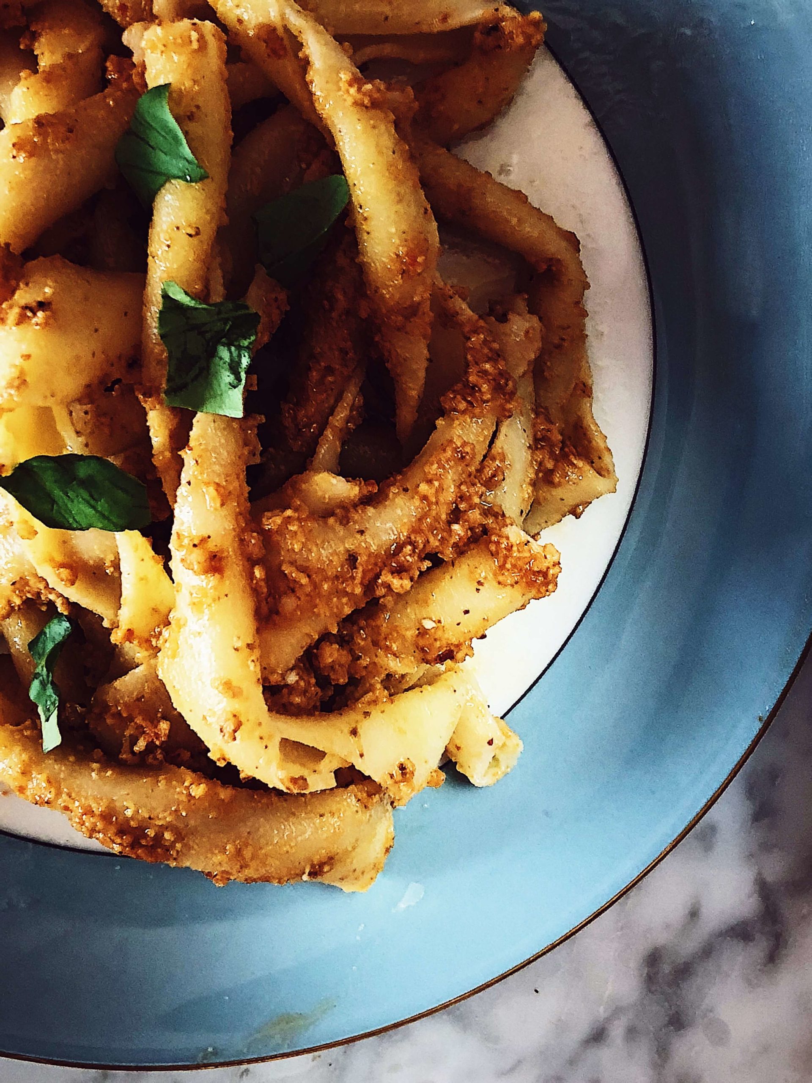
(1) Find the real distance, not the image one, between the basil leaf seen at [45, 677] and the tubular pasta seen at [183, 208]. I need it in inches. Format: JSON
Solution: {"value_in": 3.3}
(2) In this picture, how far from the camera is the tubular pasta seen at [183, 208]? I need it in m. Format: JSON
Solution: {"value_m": 0.196}
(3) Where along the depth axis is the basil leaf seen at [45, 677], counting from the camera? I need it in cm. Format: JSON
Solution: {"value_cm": 21.6}
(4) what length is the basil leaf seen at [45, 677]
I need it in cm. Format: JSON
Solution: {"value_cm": 2.4}
